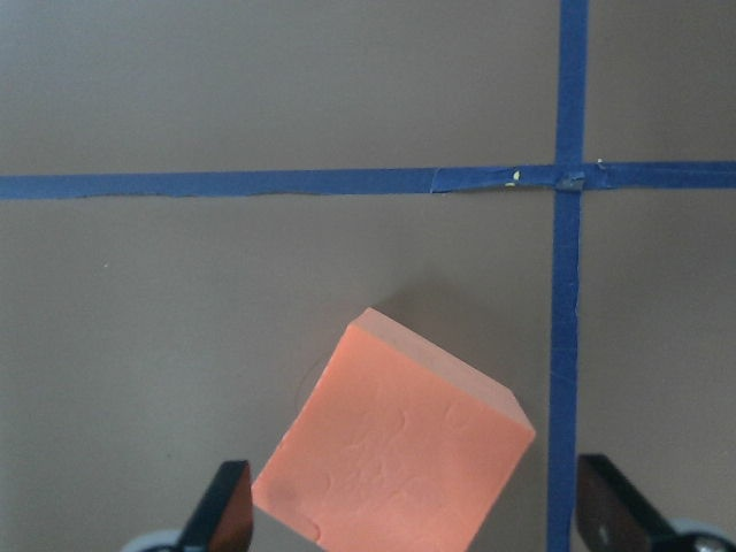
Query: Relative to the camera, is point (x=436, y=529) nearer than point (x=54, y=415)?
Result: yes
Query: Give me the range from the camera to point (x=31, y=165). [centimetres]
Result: approx. 22 centimeters
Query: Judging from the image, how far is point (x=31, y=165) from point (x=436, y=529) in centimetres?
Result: approx. 21 centimeters
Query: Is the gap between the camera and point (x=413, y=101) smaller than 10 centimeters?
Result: no
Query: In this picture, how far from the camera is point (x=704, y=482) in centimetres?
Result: approx. 20 centimeters
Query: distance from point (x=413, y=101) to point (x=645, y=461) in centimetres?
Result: approx. 16 centimeters
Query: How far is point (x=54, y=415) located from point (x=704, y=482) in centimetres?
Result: approx. 26 centimeters
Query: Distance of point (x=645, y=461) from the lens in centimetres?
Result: approx. 20 centimeters
